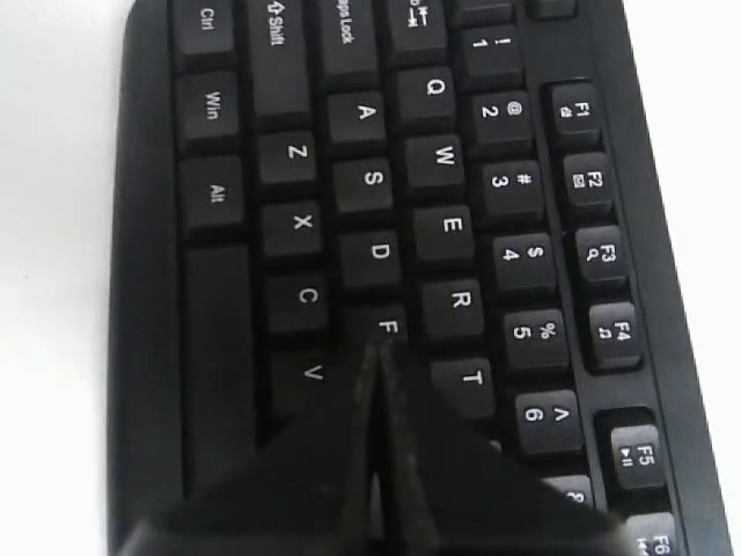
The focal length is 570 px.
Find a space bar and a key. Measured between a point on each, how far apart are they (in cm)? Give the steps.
Space bar: at (217, 381), depth: about 13.8 cm
Key: at (206, 95), depth: about 15.2 cm
Gap in the image plane: about 7.3 cm
Depth gap = 15.2 - 13.8 = 1.4 cm
Distance = sqrt(gap in the image plane^2 + depth gap^2) = sqrt(7.3^2 + 1.4^2) = 7.4 cm
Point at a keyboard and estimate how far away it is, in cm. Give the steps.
Position in the image: (423, 174)
Edge pixels: (112, 278), (676, 278)
Apparent span = 676 - 112 = 564 px
Real span: about 14.3 cm
Distance from the camera = focal length * real span / apparent span = 570 * 14.3 / 564 = 14.5 cm
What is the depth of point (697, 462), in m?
0.135
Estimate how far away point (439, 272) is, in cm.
14.4
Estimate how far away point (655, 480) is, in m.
0.131
